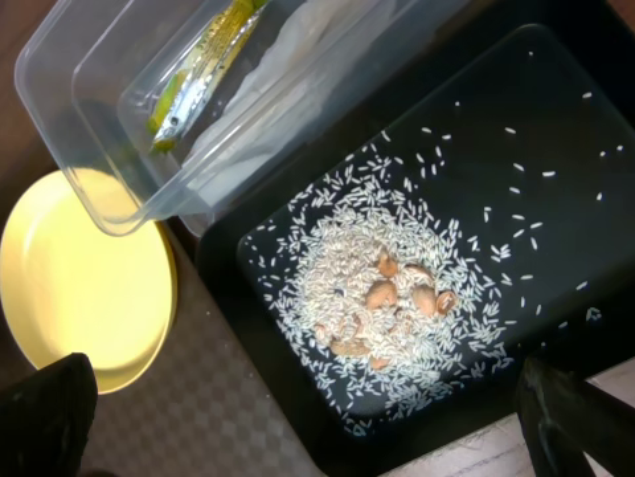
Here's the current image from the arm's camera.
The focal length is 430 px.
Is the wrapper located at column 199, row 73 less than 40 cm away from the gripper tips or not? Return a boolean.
true

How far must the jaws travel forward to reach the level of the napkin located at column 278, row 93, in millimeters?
That'd be 162 mm.

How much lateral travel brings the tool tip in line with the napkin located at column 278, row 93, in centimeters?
1.3 cm to the left.

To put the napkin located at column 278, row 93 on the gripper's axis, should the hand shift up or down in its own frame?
Move up.

